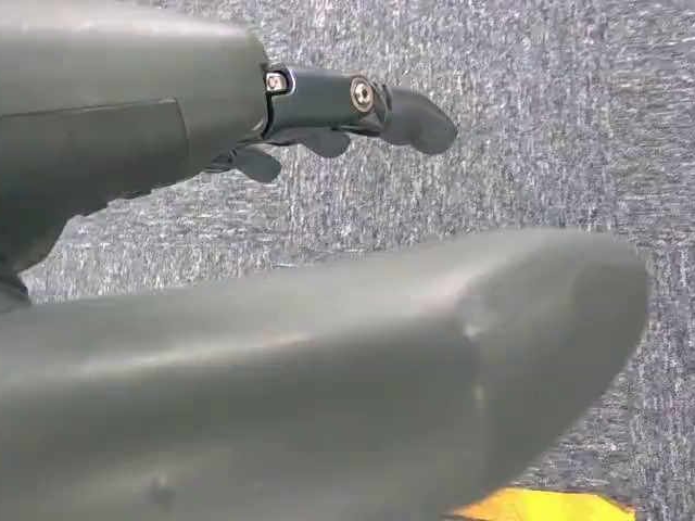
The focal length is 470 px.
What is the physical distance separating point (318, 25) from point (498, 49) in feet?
0.492

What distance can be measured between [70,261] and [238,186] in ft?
0.634

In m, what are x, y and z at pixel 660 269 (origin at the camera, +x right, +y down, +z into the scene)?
(0.218, 0.007, 0.320)

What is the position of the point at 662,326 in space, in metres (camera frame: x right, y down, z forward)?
(0.219, 0.046, 0.319)

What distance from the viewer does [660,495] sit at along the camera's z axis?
1.037 ft

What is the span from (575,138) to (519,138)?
0.038 m

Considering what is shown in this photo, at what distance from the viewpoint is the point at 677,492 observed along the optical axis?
314 millimetres

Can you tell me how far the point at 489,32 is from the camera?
0.355 metres

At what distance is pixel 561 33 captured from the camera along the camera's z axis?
341 millimetres

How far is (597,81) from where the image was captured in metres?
0.334

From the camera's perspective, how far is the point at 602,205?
331 mm

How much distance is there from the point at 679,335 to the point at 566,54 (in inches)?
8.50

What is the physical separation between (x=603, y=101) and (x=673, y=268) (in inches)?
5.05

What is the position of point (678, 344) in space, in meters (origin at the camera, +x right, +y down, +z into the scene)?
(0.228, 0.058, 0.316)

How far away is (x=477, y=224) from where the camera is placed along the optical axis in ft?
1.162

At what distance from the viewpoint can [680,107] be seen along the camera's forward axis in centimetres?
31.9

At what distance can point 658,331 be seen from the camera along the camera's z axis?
320mm

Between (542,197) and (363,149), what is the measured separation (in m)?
0.143
